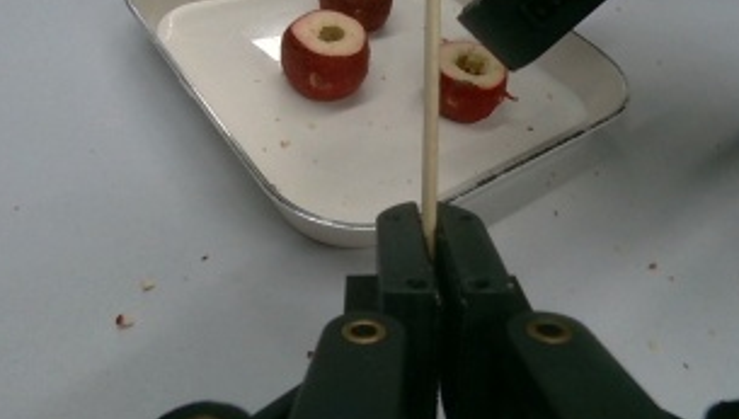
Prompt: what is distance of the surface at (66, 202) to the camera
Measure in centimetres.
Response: 14.8 centimetres

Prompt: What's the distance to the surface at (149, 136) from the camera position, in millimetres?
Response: 168 millimetres

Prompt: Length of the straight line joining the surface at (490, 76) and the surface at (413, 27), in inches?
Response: 2.3 inches

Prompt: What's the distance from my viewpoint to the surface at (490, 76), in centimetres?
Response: 18.3 centimetres

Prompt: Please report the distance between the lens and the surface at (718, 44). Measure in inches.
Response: 10.7 inches

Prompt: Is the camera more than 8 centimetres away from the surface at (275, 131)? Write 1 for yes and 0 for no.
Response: 1

